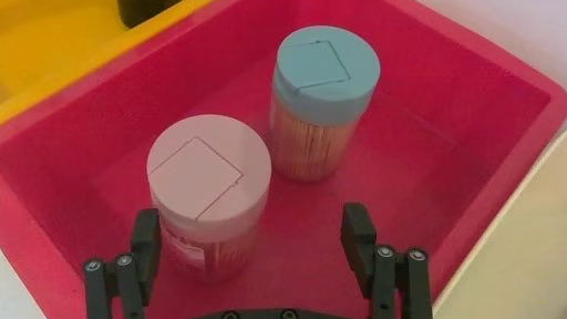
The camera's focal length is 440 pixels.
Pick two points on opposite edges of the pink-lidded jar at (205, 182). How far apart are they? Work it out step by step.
Real span ≈ 6.5 cm
Edges: (179, 255), (229, 118)
Span in the image = sqrt((229 - 179)^2 + (255 - 118)^2) = 146 px
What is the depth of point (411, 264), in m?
0.14
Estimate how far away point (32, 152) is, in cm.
20.7
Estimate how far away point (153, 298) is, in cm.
22.4
